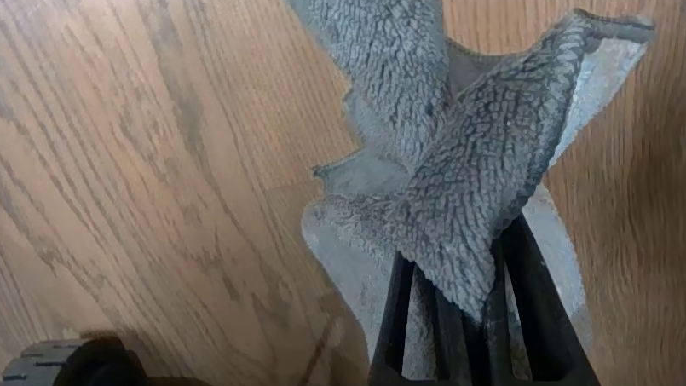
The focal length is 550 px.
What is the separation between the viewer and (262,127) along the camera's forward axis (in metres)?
0.465

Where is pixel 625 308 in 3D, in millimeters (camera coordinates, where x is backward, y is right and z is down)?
(-464, 253, 104)

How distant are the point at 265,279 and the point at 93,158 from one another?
174mm

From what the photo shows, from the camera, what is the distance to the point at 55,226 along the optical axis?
1.721ft

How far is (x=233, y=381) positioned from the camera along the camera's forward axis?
21.93 inches

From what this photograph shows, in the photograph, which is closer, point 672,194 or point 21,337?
point 672,194

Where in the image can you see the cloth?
(458, 176)

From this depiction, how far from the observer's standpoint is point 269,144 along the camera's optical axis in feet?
1.537

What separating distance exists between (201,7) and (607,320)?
42.6 cm

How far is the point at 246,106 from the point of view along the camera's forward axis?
18.15 inches

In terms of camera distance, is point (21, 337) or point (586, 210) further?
point (21, 337)

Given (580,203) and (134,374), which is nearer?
(580,203)

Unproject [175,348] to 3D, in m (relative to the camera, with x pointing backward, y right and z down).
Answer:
(-0.553, -0.160, 0.152)

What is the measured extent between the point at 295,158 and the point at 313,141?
0.021 meters

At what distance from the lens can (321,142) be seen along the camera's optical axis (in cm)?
46.1

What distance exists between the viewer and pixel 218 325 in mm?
536

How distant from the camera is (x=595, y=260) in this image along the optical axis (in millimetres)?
452

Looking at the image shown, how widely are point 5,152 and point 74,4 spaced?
5.65 inches
